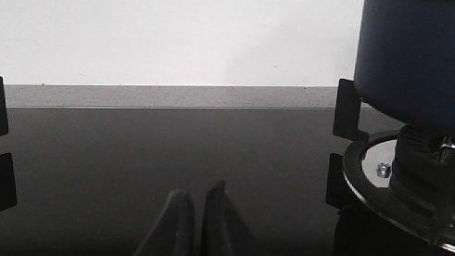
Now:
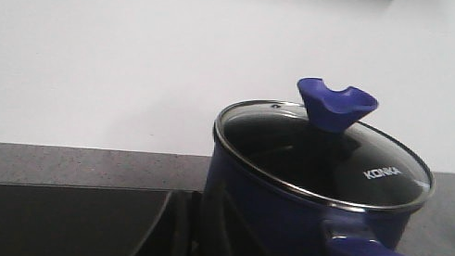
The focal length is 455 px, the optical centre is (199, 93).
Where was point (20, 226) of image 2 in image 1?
[155, 138]
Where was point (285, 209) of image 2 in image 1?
out of view
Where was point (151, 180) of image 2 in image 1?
[282, 105]
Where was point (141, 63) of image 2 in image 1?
out of view
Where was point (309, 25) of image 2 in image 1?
out of view
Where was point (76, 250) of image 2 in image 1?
[215, 154]
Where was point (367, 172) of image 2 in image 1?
out of view
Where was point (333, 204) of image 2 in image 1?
out of view
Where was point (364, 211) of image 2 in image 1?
out of view
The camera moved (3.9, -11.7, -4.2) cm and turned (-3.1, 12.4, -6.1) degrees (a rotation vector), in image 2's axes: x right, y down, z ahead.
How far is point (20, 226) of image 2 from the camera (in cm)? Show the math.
In image 1: (155, 138)
Lens distortion: small
With the camera's turn undone = (155, 138) rotated by (3.1, -12.4, 6.1) degrees = (49, 104)
Disparity in y = 104 - 226 = -122 px
Pixels from centre = 104 - 93 = 11 px
Depth = (focal length * move down - pixels from centre * move ahead) / disparity = (455 * (-11.7) - 11 * (-4.2)) / (-122) = (-5323.5 - (-46.2)) / (-122) = -5277.3 / (-122) = 43.3 cm
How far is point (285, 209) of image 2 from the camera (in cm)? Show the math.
In image 1: out of view, so can't triangulate
Depth ≈ 30.0 cm
